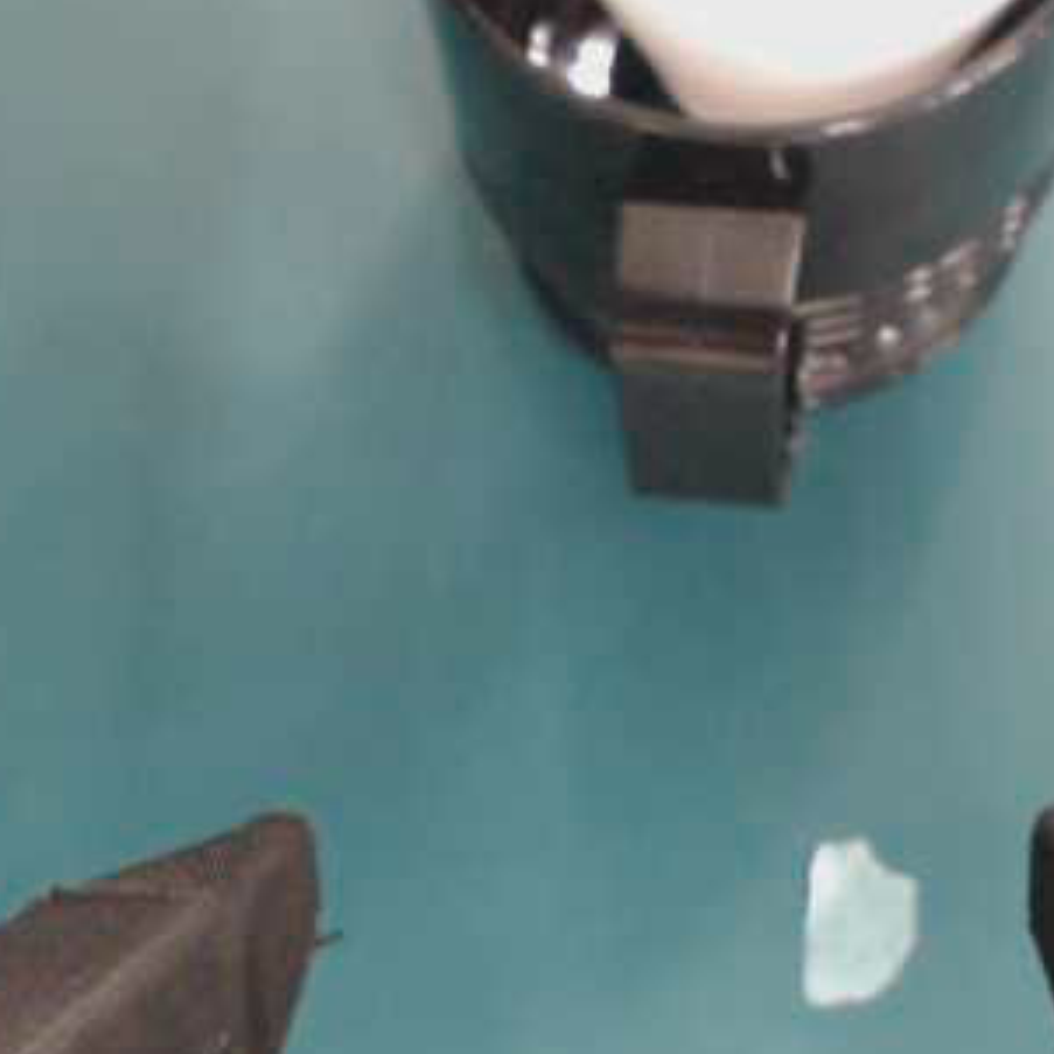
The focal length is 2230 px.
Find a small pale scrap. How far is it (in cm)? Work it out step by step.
Position in the image: (863, 908)
Edge pixels: (858, 1002), (867, 841)
Size in pixels = sqrt((867 - 858)^2 + (1002 - 841)^2) = 161 px
Real size ≈ 1.8 cm
Distance from the camera = focal length * real size / size in pixels = 2230 * 1.8 / 161 = 24.9 cm
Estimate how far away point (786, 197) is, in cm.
20.2
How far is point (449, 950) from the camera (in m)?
0.245
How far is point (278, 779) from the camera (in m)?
0.251
